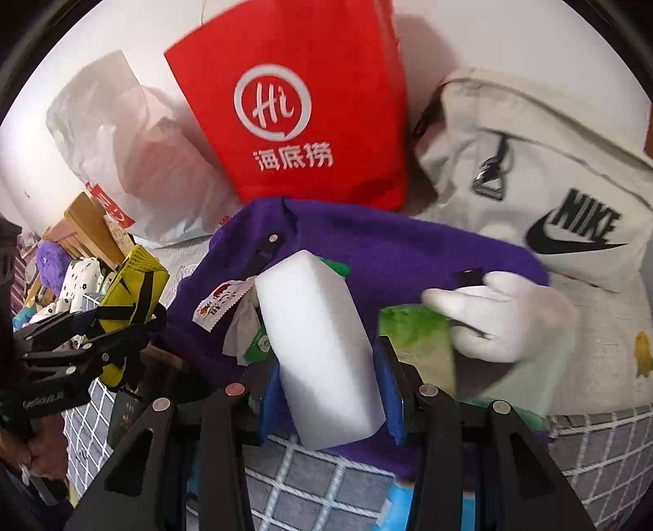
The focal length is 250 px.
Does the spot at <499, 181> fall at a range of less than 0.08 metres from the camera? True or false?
False
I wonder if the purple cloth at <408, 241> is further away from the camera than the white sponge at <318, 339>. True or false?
True
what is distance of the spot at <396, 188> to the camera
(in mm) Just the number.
249
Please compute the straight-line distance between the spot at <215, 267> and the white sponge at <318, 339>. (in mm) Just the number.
219
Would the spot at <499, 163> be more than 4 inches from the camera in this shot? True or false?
True
